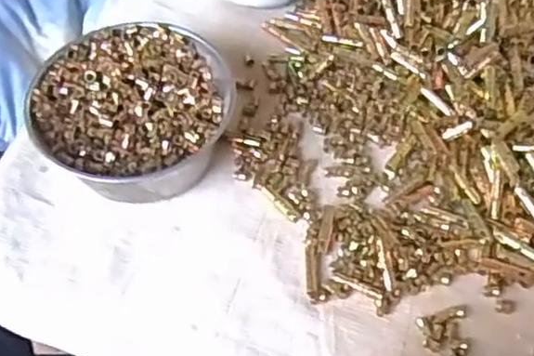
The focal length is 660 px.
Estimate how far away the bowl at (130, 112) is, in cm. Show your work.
Edge pixels: (24, 112), (234, 112)
Physical span ≈ 17.5 cm
Span in pixels = 234 - 24 = 210 px
Depth = focal length · physical span / span in pixels = 660 · 17.5 / 210 = 55.0 cm
